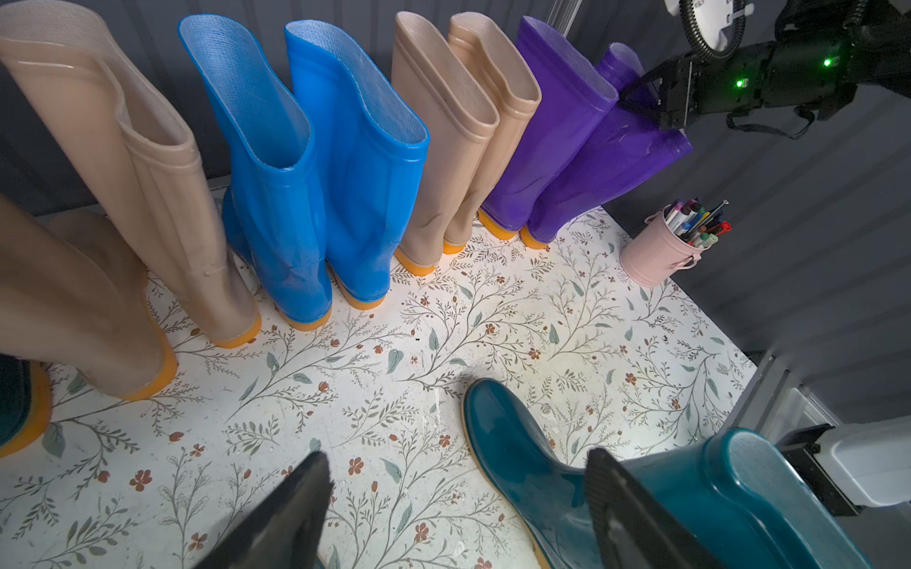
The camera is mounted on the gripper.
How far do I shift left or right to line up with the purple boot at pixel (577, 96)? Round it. Probably 14 cm right.
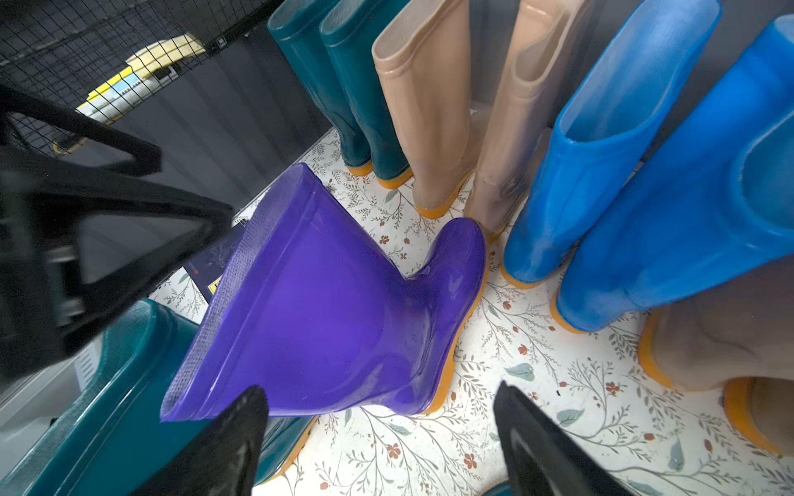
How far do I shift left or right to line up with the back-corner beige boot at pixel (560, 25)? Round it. Probably 14 cm right.
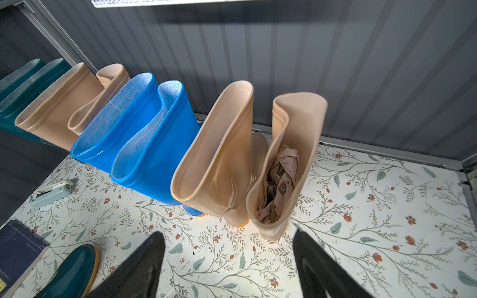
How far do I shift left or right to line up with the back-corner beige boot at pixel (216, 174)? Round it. Probably 2 cm left.
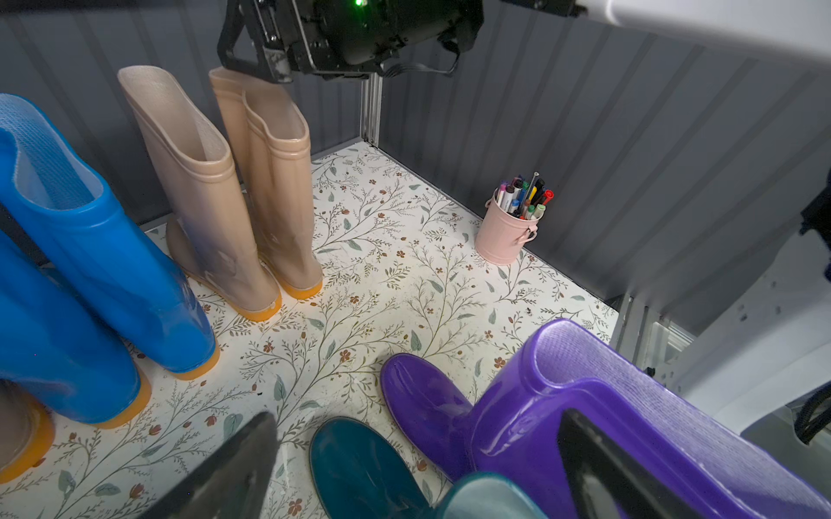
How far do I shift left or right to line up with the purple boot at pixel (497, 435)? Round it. Probably 6 cm right.
